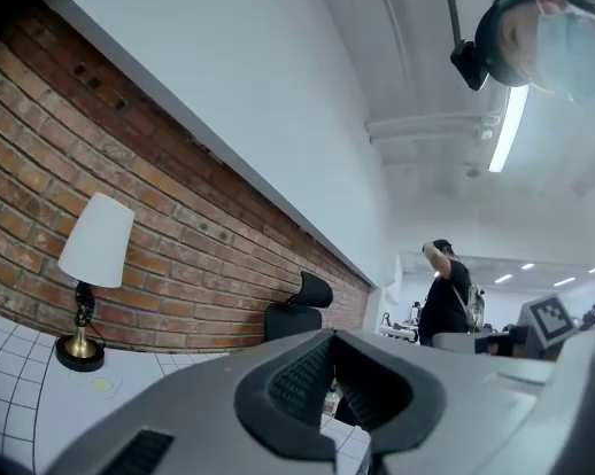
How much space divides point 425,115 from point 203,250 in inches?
79.60

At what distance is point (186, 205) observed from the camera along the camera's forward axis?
55.3cm

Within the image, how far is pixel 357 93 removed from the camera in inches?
54.10

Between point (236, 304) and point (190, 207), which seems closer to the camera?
point (190, 207)

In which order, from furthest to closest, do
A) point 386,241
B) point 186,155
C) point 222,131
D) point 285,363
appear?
point 386,241
point 186,155
point 222,131
point 285,363

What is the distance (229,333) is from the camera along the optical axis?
678mm

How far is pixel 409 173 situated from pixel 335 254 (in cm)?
203.7

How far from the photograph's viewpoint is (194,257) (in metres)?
0.58

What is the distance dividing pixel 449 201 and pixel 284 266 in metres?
3.14

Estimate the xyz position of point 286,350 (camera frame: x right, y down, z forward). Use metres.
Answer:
(-0.007, 0.059, 0.082)

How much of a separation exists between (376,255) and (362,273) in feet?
1.71

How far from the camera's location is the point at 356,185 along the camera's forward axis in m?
1.39

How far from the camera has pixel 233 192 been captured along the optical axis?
2.275 feet

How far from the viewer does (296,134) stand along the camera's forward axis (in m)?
0.76

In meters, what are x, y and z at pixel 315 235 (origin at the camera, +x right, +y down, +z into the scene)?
(0.108, -0.011, 1.058)

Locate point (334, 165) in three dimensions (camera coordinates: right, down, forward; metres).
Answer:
(0.232, -0.471, 1.068)

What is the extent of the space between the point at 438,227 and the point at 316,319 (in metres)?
2.70

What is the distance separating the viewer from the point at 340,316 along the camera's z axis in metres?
1.62

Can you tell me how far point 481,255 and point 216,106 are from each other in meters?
3.44

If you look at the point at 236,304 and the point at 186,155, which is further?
the point at 236,304

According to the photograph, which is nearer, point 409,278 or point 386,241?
point 386,241

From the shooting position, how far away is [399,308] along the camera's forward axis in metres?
5.09

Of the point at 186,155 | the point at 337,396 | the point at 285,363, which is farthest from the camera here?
the point at 337,396
